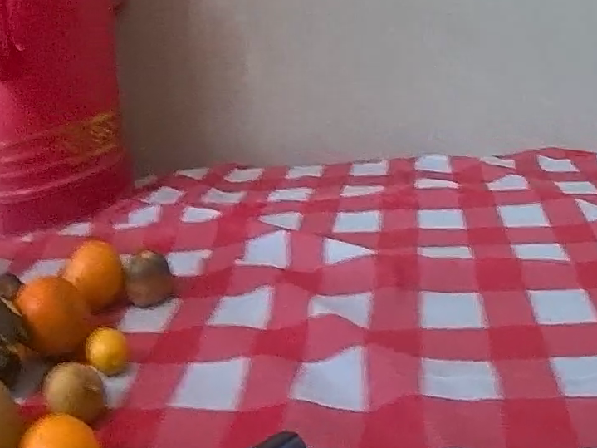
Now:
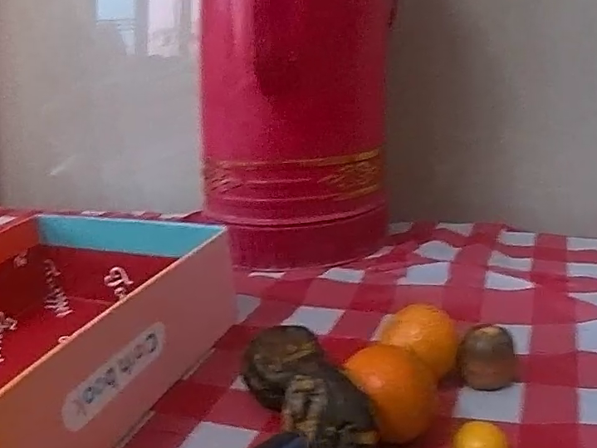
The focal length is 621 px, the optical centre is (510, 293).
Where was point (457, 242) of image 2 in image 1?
[184, 185]
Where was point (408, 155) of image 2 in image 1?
[153, 112]
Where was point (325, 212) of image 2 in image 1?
[63, 176]
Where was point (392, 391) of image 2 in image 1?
[41, 312]
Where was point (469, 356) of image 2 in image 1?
[129, 280]
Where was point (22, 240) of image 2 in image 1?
out of view
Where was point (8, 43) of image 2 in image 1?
out of view
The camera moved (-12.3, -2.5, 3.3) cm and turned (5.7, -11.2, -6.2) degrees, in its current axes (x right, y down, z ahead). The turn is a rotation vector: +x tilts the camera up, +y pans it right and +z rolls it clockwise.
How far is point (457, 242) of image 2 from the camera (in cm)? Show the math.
Match in image 1: (184, 185)
Lens distortion: too large to triangulate
Estimated depth ~ 46.5 cm
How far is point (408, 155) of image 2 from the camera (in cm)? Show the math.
Match in image 1: (153, 112)
Lens distortion: too large to triangulate
Estimated depth ~ 52.6 cm
